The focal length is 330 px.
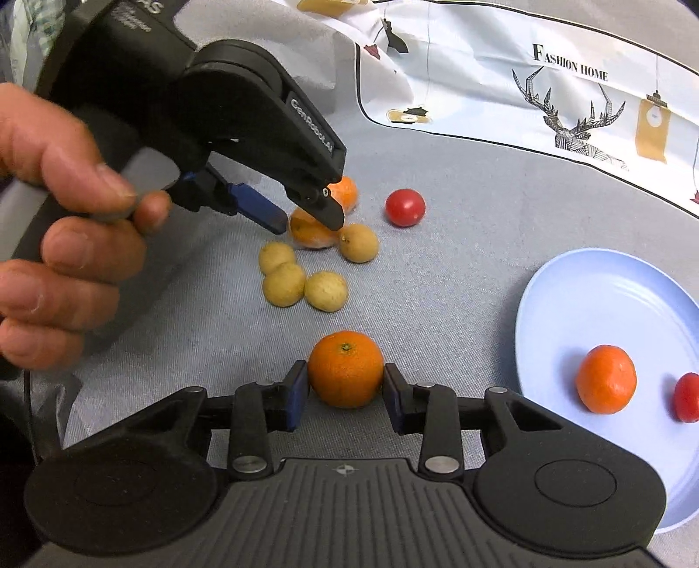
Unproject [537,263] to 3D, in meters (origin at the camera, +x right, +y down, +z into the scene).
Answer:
(0.142, -0.022, 0.215)

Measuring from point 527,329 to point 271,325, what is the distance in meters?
0.155

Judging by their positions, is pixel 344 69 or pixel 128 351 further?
pixel 344 69

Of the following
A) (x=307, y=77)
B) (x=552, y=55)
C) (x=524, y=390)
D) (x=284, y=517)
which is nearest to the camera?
(x=284, y=517)

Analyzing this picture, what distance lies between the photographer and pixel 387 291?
0.212 meters

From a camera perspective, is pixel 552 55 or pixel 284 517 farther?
pixel 552 55

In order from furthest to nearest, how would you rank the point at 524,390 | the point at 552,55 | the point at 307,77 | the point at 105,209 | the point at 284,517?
the point at 552,55
the point at 307,77
the point at 524,390
the point at 105,209
the point at 284,517

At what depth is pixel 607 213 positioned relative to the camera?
0.245 metres

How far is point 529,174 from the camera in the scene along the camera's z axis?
294 mm

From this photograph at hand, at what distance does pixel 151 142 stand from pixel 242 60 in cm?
5.1

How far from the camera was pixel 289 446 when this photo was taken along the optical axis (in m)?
0.149

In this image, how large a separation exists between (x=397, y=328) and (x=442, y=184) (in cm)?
17.0

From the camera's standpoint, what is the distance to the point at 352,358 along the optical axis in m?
0.125

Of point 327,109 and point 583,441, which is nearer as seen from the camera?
point 583,441

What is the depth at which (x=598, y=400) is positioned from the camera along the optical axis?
12.4 cm

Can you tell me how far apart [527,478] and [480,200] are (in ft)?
0.868

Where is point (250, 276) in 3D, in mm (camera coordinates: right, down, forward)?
(-71, -11, 231)

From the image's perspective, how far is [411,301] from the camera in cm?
20.5

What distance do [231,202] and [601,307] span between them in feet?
0.863

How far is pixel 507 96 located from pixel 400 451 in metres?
0.492

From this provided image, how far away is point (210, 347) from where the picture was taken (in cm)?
19.4

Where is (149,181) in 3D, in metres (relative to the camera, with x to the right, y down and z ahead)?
(-0.082, -0.046, 0.111)

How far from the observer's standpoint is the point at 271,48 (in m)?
0.252
